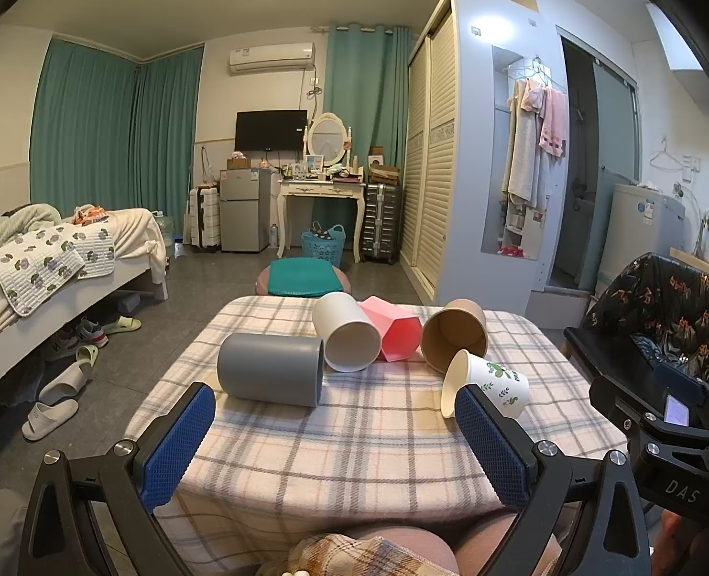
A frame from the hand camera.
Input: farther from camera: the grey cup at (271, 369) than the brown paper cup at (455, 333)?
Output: Nope
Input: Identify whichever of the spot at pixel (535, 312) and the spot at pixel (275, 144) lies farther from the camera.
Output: spot at pixel (275, 144)
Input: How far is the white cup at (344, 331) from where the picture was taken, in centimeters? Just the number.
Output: 33.3
